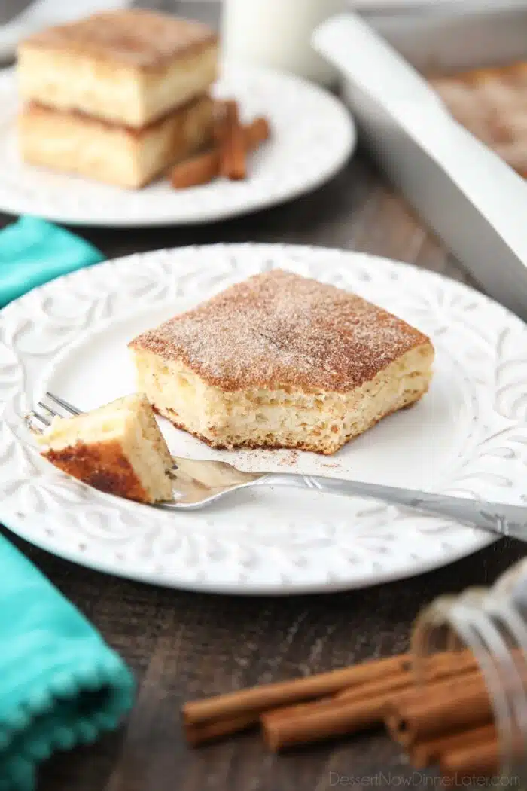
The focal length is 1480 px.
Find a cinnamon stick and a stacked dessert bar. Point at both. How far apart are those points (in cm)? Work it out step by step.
Cinnamon stick: at (291, 691), depth: about 36.8 cm
Stacked dessert bar: at (117, 95), depth: about 60.8 cm
Offset across the image: about 20.7 cm
Depth offset = 60.8 - 36.8 = 24.0 cm
Distance = sqrt(offset across the image^2 + depth offset^2) = sqrt(20.7^2 + 24.0^2) = 31.7 cm
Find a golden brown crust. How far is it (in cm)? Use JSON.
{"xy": [284, 336], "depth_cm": 46.4}
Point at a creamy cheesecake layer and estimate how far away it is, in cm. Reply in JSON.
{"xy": [281, 404], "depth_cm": 45.5}
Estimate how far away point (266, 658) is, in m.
0.390
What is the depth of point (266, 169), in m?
0.625
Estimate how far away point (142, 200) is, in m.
0.596
